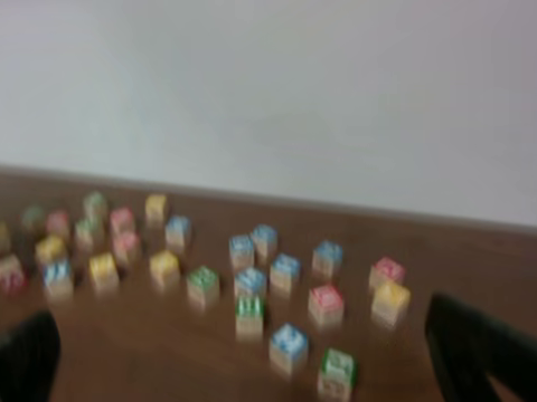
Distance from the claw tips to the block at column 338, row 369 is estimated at 29.6cm.
